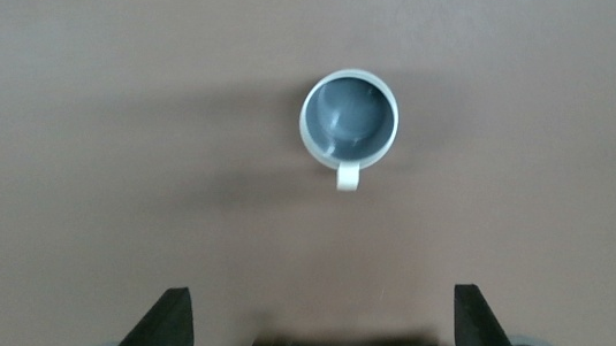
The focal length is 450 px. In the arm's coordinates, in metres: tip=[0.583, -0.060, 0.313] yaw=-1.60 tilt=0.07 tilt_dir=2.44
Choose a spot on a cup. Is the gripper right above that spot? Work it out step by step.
Cup: pixel (348, 121)
Going straight down, the gripper lands at: (351, 142)
Error right in the image ≈ -0.004 m
Error up in the image ≈ 0.020 m
Image right, in the arm's axes = (cos(yaw), sin(yaw)) = (cos(-1.60), sin(-1.60)) = (-0.029, -1.000)
Image up, in the arm's axes = (-sin(yaw), cos(yaw)) = (1.000, -0.029)
Move = error right × image right + error up × image up = -0.004 × (-0.029, -1.000) + 0.020 × (1.000, -0.029) = (0.020, 0.003) m
Target = tip + move = (0.583, -0.060) + (0.020, 0.003) = (0.603, -0.057) m
Distance to move = √(0.020² + 0.003²) = 0.02022 m
Lined up (within 0.02 m)? 0.02022 ≥ 0.02, so no
